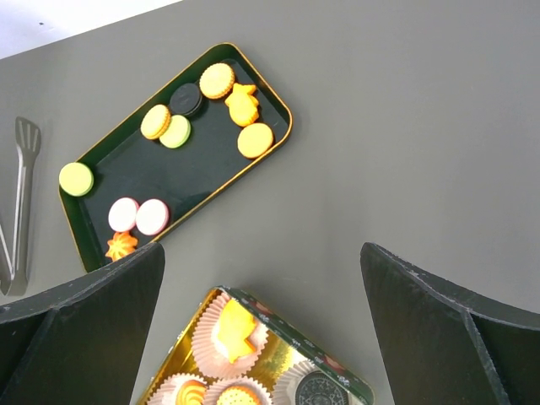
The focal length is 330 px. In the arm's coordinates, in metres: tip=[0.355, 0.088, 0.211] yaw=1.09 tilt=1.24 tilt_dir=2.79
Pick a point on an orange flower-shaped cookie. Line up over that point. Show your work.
Orange flower-shaped cookie: at (122, 244)
Going straight down, the gripper lands at: (331, 289)
Error right in the picture ≈ -0.248 m
Error up in the picture ≈ 0.059 m
Picture right, in the arm's axes = (cos(yaw), sin(yaw)) = (cos(1.09), sin(1.09)) = (0.462, 0.887)
Picture up, in the arm's axes = (-sin(yaw), cos(yaw)) = (-0.887, 0.462)
Move = error right × picture right + error up × picture up = -0.248 × (0.462, 0.887) + 0.059 × (-0.887, 0.462) = (-0.167, -0.193) m
Goal = tip + move = (0.355, 0.088) + (-0.167, -0.193) = (0.188, -0.105) m
Distance to move = √((-0.167)² + (-0.193)²) = 0.255 m
Already lined up (within 0.02 m)? 0.255 ≥ 0.02, so no
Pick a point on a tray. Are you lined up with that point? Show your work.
Tray: at (132, 166)
Going straight down, the gripper lands at: (331, 289)
Error right in the picture ≈ -0.260 m
Error up in the picture ≈ 0.169 m
Picture right, in the arm's axes = (cos(yaw), sin(yaw)) = (cos(1.09), sin(1.09)) = (0.462, 0.887)
Picture up, in the arm's axes = (-sin(yaw), cos(yaw)) = (-0.887, 0.462)
Move = error right × picture right + error up × picture up = -0.260 × (0.462, 0.887) + 0.169 × (-0.887, 0.462) = (-0.270, -0.153) m
Goal = tip + move = (0.355, 0.088) + (-0.270, -0.153) = (0.085, -0.065) m
Distance to move = √((-0.270)² + (-0.153)²) = 0.310 m
Lined up (within 0.02 m)? 0.310 ≥ 0.02, so no
